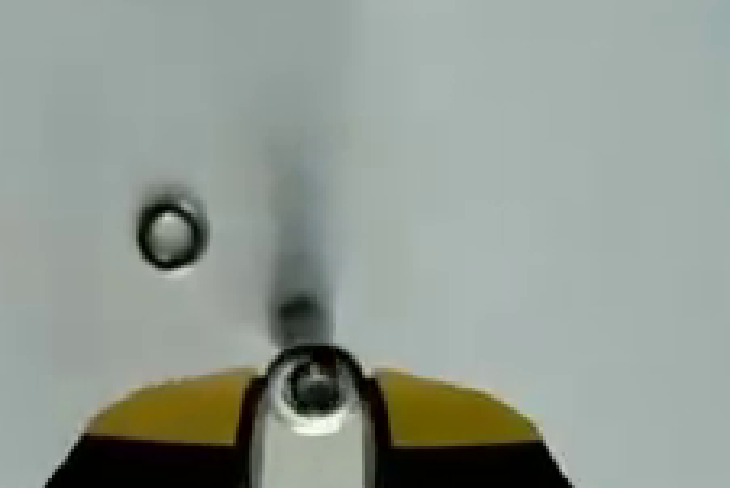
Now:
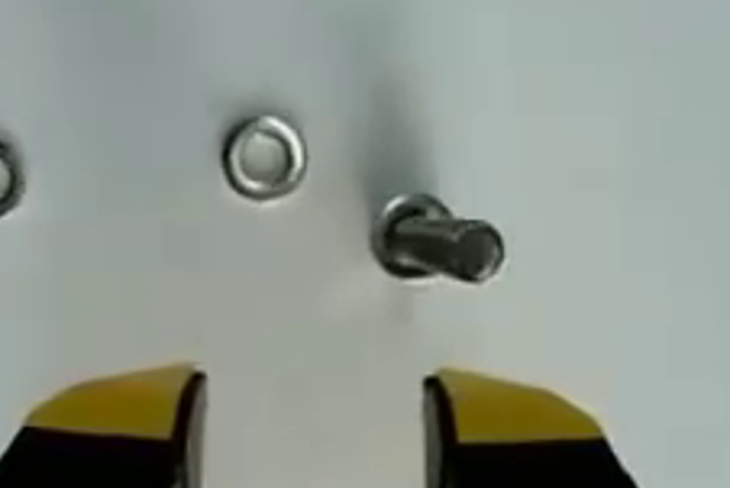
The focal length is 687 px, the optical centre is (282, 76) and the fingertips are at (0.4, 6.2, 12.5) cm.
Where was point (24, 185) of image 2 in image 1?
out of view
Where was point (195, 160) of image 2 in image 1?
[115, 229]
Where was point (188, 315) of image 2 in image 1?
[103, 361]
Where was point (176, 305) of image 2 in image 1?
[92, 352]
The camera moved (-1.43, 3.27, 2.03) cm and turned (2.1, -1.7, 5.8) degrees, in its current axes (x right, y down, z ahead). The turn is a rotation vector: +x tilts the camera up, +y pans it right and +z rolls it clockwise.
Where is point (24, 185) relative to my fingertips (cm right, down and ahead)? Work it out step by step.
Match in image 1: out of view, so can't triangulate
Depth ≈ 15.7 cm
Right of the camera ≈ -6.3 cm
Down from the camera ≈ 2.7 cm
From the fingertips = (right, down, depth) - fingertips = (-6.3, 2.7, 15.7) - (0.4, 6.2, 12.5) = (-6.7, -3.5, 3.2) cm
If I closed now, would that point be between the fingertips? no
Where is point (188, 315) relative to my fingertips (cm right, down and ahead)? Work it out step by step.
Match in image 1: (103, 361)
Lens distortion: too large to triangulate
Depth ≈ 15.0 cm
Right of the camera ≈ -2.1 cm
Down from the camera ≈ 5.5 cm
From the fingertips = (right, down, depth) - fingertips = (-2.1, 5.5, 15.0) - (0.4, 6.2, 12.5) = (-2.5, -0.7, 2.5) cm
If I closed now, would that point be between the fingertips? no
